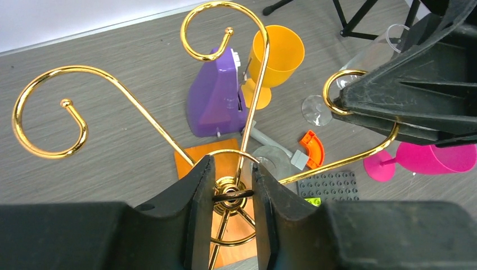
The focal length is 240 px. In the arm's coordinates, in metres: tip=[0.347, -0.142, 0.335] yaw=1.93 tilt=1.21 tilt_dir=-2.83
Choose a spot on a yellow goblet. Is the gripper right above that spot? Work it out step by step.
Yellow goblet: at (278, 56)
Where the gripper would land: (211, 201)
Offset right in the picture ≈ 0.100 m
Offset up in the picture ≈ 0.233 m
Picture right, in the arm's axes = (cos(yaw), sin(yaw)) = (cos(1.93), sin(1.93)) = (-0.352, 0.936)
Picture up, in the arm's axes = (-sin(yaw), cos(yaw)) = (-0.936, -0.352)
Move = offset right × picture right + offset up × picture up = 0.100 × (-0.352, 0.936) + 0.233 × (-0.936, -0.352) = (-0.253, 0.012) m
Goal = tip + move = (0.347, -0.142) + (-0.253, 0.012) = (0.094, -0.130) m
Distance to move = √((-0.253)² + 0.012²) = 0.253 m
Lined up (within 0.02 m)? 0.253 ≥ 0.02, so no
